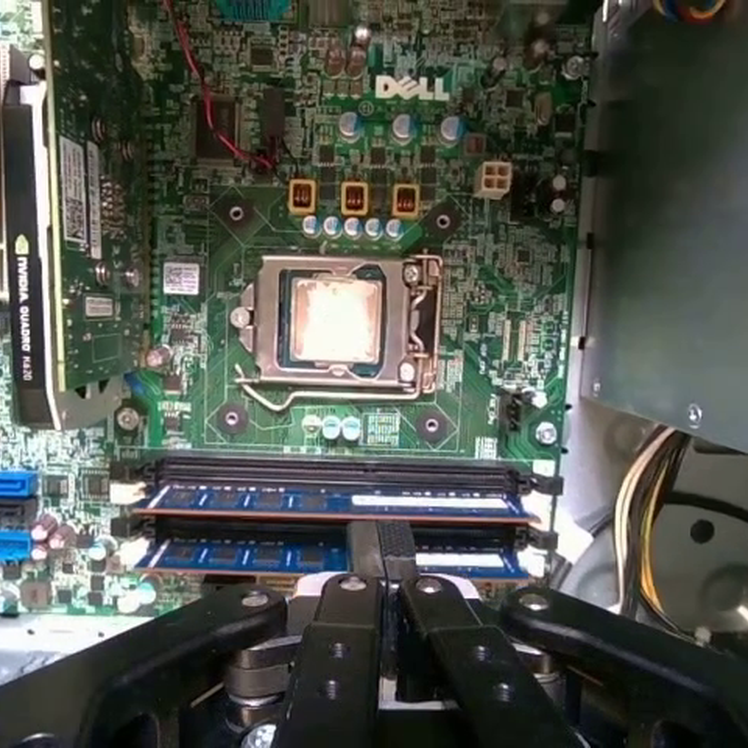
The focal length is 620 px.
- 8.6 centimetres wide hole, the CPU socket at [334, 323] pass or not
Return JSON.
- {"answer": true}
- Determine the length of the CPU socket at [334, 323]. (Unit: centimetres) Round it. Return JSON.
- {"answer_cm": 7}
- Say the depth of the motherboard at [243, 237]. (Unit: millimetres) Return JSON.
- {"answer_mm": 224}
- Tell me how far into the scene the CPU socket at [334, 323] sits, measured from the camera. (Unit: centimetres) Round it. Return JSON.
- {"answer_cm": 22}
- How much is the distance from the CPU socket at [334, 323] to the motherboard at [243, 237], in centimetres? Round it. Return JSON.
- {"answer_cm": 5}
